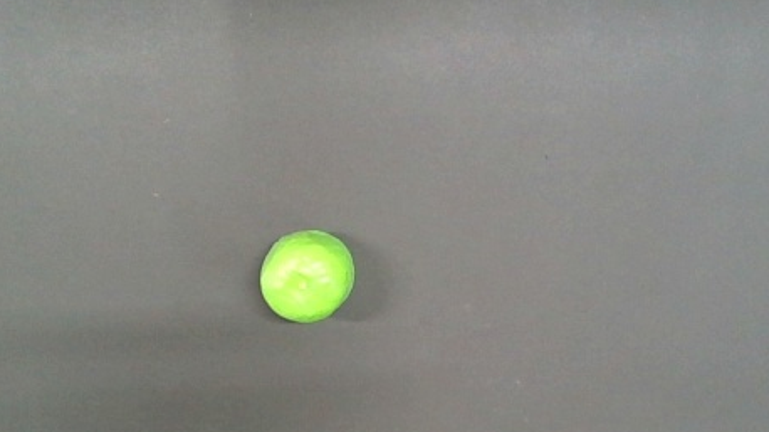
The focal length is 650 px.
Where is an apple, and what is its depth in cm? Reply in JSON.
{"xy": [308, 278], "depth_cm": 51.0}
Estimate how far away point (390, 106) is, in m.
0.549
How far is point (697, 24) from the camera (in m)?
0.531
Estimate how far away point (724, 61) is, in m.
0.537
